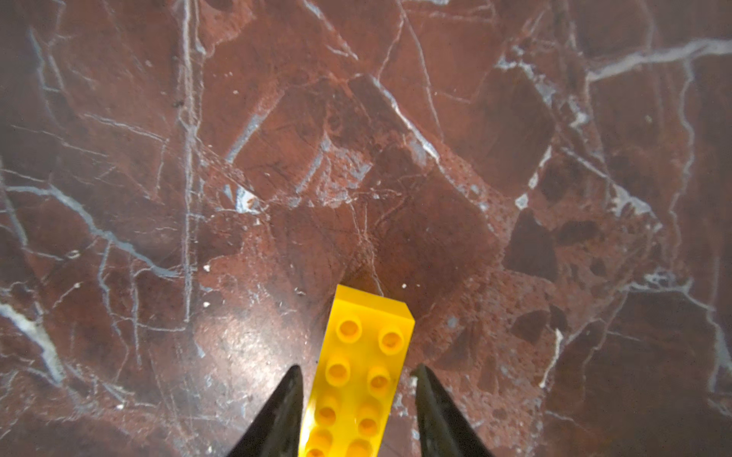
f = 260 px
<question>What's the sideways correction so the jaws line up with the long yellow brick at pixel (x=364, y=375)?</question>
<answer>Right 0.2 centimetres</answer>
